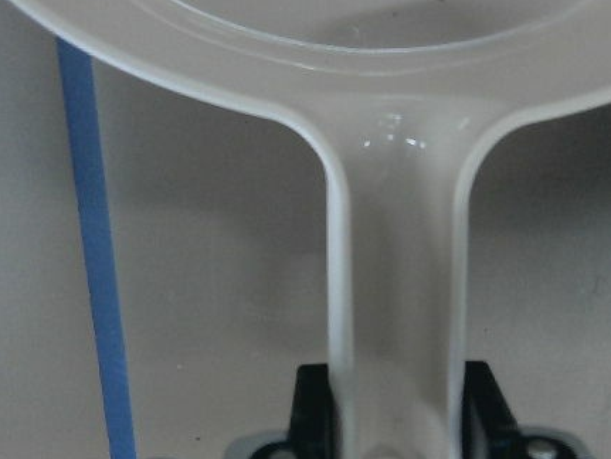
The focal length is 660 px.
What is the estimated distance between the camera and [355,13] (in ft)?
0.637

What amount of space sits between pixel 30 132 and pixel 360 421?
0.140 m

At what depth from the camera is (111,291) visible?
0.237m

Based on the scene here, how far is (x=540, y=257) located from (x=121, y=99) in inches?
5.98

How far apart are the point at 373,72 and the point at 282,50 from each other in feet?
0.093

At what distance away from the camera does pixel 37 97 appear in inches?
8.44

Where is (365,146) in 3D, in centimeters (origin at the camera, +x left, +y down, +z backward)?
(-1.4, -2.0, -15.6)

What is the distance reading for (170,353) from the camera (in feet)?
0.805

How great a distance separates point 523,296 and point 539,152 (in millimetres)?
54

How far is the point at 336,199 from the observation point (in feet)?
0.488

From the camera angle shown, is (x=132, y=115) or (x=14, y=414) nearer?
(x=132, y=115)

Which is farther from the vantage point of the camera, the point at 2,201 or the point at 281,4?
the point at 2,201

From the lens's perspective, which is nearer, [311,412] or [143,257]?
[311,412]

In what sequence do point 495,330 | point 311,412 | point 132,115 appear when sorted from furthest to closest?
point 495,330 → point 132,115 → point 311,412

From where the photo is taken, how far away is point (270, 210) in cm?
22.7

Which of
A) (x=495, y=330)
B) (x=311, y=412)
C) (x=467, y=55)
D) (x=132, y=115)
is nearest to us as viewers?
(x=311, y=412)

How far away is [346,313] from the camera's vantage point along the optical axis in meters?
0.153

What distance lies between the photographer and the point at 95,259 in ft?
0.765

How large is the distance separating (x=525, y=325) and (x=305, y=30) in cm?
13.2

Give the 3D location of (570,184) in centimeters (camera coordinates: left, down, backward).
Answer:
(-9.1, -1.5, -22.2)

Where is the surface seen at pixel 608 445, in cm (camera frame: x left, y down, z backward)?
(-12.2, 8.7, -25.9)

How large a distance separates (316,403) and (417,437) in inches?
1.78

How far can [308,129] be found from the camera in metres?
0.147
